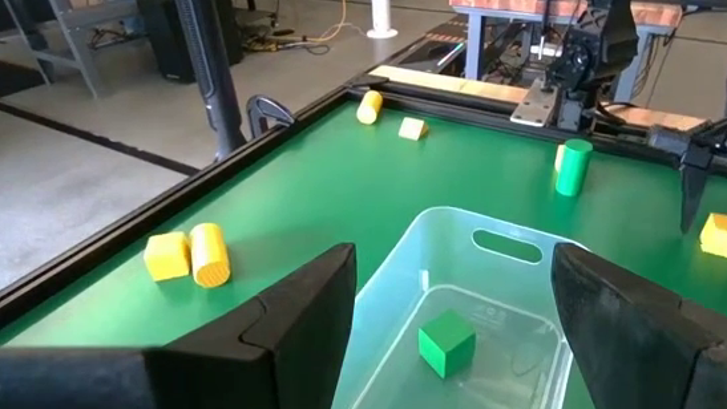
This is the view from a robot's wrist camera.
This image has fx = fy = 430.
### A bar sliding in from the left side of the image would reach which one last, the yellow cylinder near (209, 251) or the green block near (448, 333)?
the green block

### Which one, the yellow cylinder near (209, 251) or the green block near (448, 333), is not the leftmost of the two?
the green block

